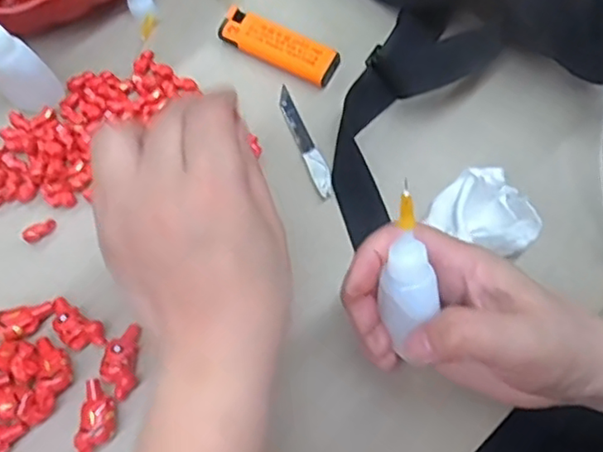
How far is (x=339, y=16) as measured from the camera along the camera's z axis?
15.77 inches

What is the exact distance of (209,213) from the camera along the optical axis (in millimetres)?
223

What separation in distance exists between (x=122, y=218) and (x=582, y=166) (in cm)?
26.3

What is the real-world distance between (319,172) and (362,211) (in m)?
0.035

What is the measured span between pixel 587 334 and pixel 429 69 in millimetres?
161

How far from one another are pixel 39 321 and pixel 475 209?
0.244m

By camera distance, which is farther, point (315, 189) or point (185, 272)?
point (315, 189)

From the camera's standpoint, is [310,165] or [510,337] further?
[310,165]

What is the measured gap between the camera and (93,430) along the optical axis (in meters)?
0.303

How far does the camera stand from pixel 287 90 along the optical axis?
38.6 cm

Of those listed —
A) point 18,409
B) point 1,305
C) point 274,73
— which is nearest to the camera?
point 18,409

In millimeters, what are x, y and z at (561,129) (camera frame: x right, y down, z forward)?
(152, -57, 353)

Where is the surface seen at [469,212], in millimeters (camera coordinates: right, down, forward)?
(90, -7, 323)

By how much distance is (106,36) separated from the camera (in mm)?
421

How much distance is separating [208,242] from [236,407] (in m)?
0.064

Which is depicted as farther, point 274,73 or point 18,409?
point 274,73

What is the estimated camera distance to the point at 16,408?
31.1 centimetres

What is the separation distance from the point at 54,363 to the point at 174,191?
0.150 metres

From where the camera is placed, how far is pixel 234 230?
0.751 feet

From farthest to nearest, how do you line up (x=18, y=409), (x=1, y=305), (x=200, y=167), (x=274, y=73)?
(x=274, y=73) → (x=1, y=305) → (x=18, y=409) → (x=200, y=167)

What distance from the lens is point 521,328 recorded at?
24.7 cm

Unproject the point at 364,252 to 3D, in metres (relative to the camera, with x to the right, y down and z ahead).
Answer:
(0.029, 0.012, 0.274)

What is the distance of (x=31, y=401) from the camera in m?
0.312
